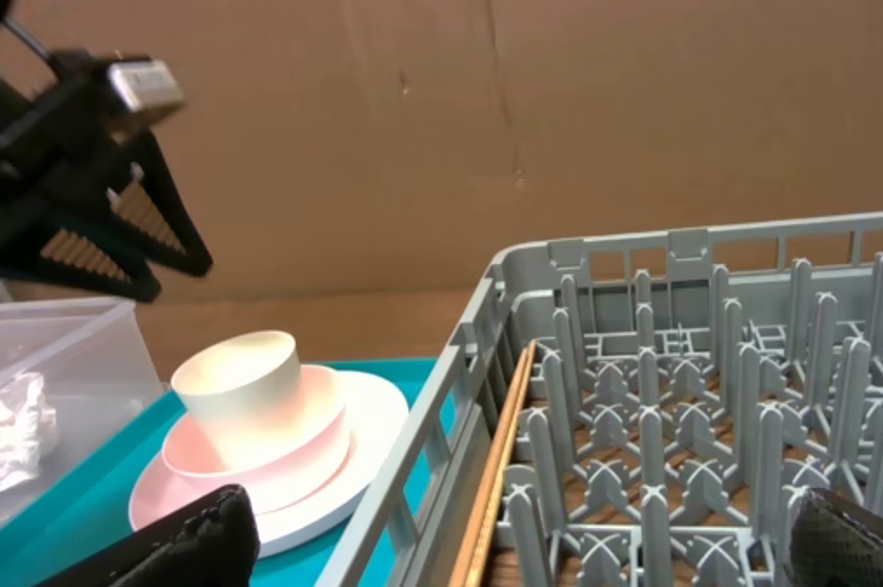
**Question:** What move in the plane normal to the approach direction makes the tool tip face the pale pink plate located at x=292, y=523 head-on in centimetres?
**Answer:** 13.6 cm to the left, 18.0 cm down.

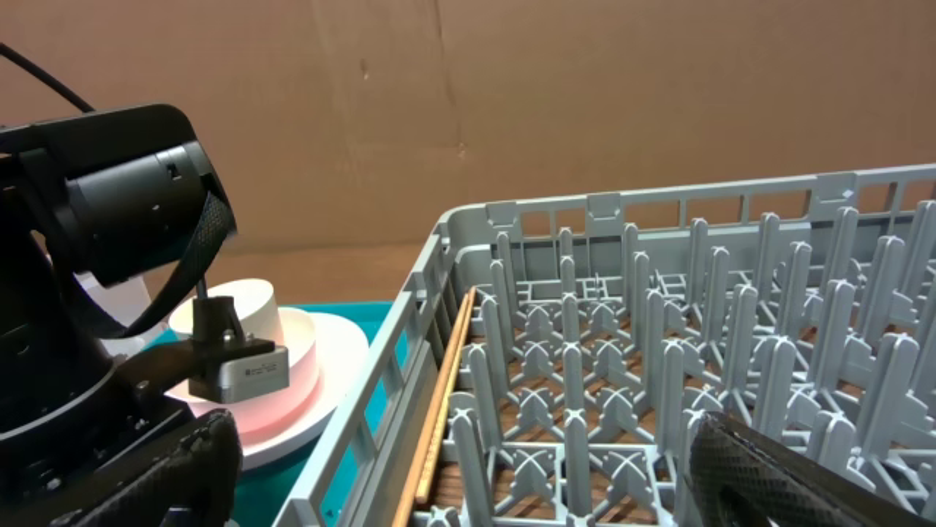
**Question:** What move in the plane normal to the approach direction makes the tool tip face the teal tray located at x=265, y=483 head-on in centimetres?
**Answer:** 13.5 cm to the left, 19.8 cm down.

